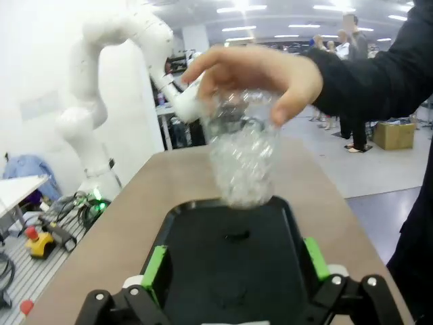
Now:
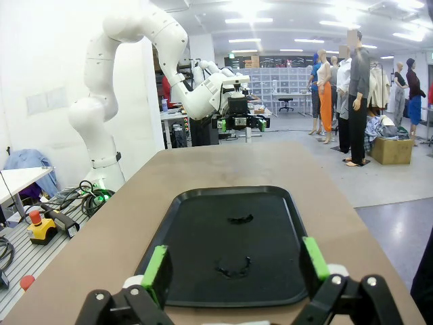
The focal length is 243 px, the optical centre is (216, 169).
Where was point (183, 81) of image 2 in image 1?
[171, 83]
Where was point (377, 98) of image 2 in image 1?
hidden
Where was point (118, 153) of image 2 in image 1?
[111, 160]
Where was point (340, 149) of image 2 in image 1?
[341, 135]
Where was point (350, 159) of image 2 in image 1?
[352, 145]
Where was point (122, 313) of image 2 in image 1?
on the gripper
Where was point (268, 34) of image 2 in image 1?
[262, 21]
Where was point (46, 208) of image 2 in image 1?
[43, 221]
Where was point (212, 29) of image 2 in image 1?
[205, 19]
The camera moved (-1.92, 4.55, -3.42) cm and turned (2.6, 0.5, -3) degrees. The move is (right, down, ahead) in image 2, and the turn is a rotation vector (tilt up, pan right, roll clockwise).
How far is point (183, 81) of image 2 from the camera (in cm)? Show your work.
In image 1: (171, 83)
Lens distortion: too large to triangulate
Depth by eye ≈ 75.1 cm
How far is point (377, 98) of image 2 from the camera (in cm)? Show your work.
In image 1: hidden, so can't triangulate
Depth by eye ≈ 342.2 cm
